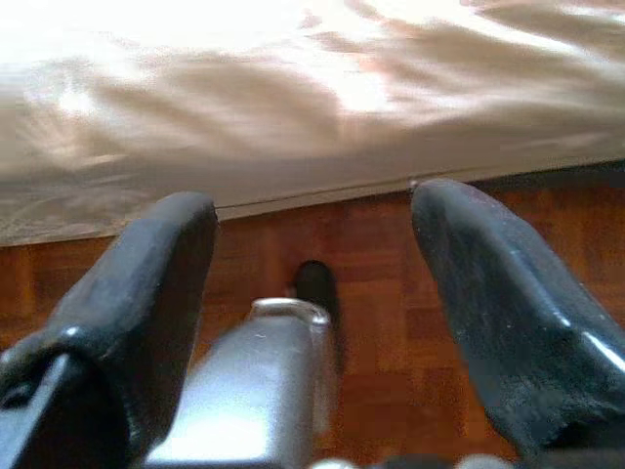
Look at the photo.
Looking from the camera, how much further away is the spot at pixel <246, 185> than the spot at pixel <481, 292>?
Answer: 23cm
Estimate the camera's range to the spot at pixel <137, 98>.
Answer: 25cm
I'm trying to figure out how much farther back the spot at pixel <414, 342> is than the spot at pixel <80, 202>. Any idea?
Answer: 33cm
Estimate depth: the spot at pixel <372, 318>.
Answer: 68cm
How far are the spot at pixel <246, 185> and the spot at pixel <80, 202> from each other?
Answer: 16cm
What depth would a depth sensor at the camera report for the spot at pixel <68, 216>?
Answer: 38cm
